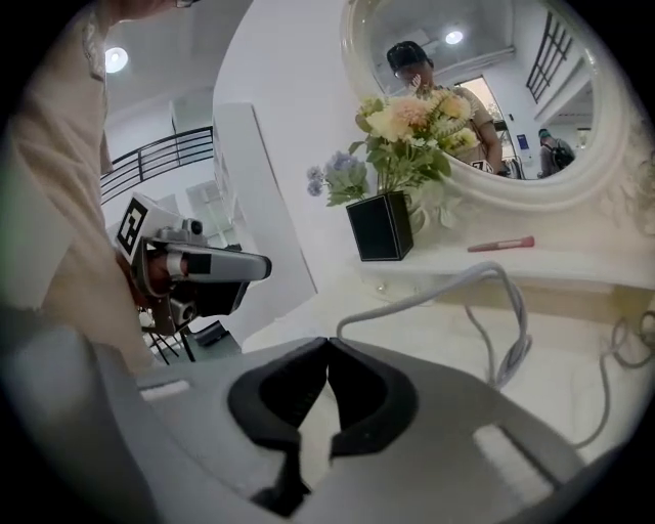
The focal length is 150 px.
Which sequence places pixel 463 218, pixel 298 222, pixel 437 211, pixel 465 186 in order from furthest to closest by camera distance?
pixel 298 222, pixel 437 211, pixel 463 218, pixel 465 186

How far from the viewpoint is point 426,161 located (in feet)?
0.609

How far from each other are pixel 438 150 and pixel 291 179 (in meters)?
0.702

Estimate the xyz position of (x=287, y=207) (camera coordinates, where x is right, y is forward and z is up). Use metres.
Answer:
(-0.251, 0.898, 0.327)

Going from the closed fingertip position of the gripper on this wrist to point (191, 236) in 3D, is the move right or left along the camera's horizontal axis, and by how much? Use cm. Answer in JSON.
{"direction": "left", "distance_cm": 16.3}

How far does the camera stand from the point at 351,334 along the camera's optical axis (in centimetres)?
26.8

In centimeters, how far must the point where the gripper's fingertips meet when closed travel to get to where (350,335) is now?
18.6

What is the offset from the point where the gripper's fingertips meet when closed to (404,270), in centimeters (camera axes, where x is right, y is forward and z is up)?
(13.8, 14.2, 3.6)

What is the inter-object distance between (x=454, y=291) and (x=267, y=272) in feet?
0.990

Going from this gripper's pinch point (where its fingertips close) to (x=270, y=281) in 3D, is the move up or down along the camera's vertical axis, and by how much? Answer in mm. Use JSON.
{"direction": "down", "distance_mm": 74}

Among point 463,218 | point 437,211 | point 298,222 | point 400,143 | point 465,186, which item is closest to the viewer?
point 400,143

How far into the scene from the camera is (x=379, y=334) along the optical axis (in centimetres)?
24.5

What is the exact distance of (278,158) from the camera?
727mm

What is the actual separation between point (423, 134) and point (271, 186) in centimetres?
88.0

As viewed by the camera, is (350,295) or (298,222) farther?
(298,222)

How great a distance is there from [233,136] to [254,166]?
0.793 ft

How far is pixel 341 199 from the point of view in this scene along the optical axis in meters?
0.362

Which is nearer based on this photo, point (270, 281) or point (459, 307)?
point (459, 307)

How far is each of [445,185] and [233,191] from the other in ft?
3.174

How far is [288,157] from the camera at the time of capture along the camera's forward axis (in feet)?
2.132

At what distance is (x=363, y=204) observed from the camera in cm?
26.5

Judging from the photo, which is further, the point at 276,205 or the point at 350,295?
the point at 276,205

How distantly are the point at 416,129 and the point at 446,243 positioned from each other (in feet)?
0.717

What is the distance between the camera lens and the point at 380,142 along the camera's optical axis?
0.216 meters

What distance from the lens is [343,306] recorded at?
0.366 meters

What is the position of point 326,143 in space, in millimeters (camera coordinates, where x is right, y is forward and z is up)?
(-4, 430, 378)

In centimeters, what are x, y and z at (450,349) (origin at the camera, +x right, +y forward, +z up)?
(16.9, 16.3, -12.3)
